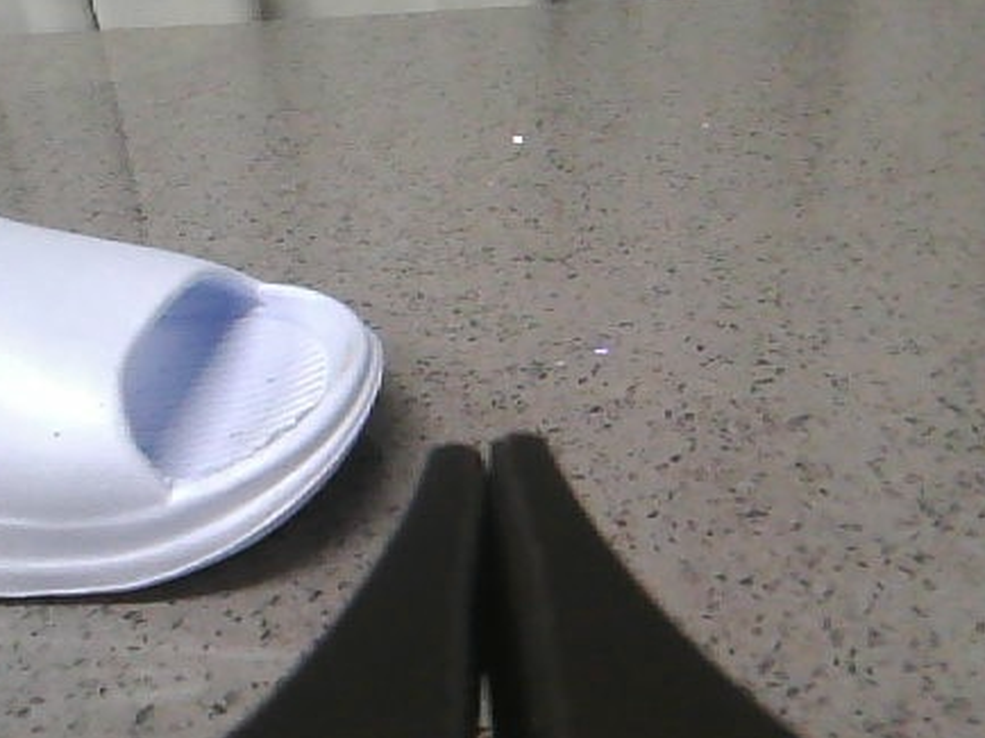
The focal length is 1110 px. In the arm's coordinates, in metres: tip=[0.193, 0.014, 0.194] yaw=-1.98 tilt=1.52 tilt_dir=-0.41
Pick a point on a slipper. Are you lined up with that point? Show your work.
Slipper: at (10, 409)
Where the gripper would land if it went straight down: below the image
Offset right in the image: about -0.099 m
Offset up in the image: about 0.095 m
Image right, in the arm's axes = (cos(yaw), sin(yaw)) = (cos(-1.98), sin(-1.98)) = (-0.398, -0.917)
Image up, in the arm's axes = (-sin(yaw), cos(yaw)) = (0.917, -0.398)
Move = offset right * image right + offset up * image up = -0.099 * (-0.398, -0.917) + 0.095 * (0.917, -0.398) = (0.127, 0.053) m
New position = tip + move = (0.193, 0.014) + (0.127, 0.053) = (0.320, 0.067) m
Distance to move = sqrt(0.127^2 + 0.053^2) = 0.138 m
Lined up (within 0.02 m)? 0.138 >= 0.02, so no
